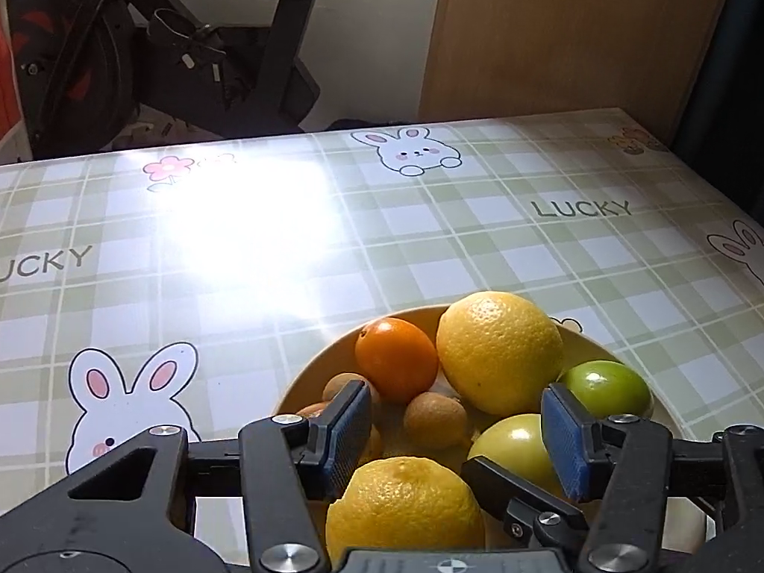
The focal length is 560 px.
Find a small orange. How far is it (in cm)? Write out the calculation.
Position in the image: (396, 356)
Edge pixels: (368, 324), (426, 390)
Span in pixels = sqrt((426 - 368)**2 + (390 - 324)**2) = 88 px
Physical span ~ 4.0 cm
Depth = focal length * physical span / span in pixels = 560 * 4.0 / 88 = 25.5 cm
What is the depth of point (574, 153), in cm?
50.8
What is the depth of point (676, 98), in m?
0.610
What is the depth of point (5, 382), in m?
0.219
